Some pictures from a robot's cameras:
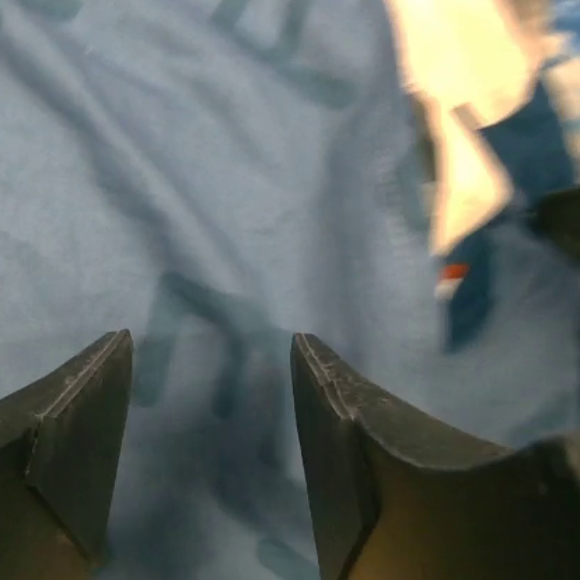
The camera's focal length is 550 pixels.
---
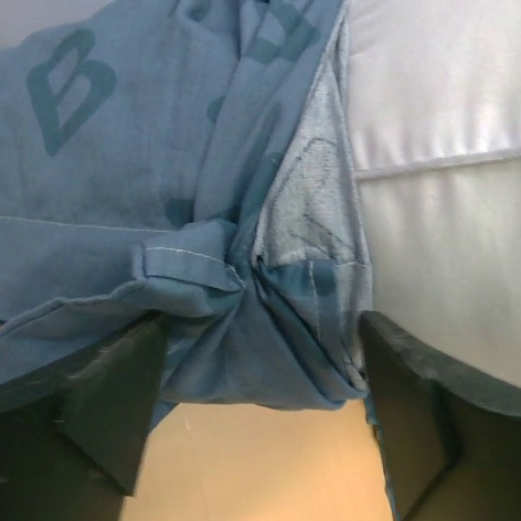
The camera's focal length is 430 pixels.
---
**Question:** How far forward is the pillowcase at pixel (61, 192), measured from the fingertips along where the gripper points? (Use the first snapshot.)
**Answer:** 37 mm

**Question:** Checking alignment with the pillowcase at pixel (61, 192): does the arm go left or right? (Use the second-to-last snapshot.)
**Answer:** left

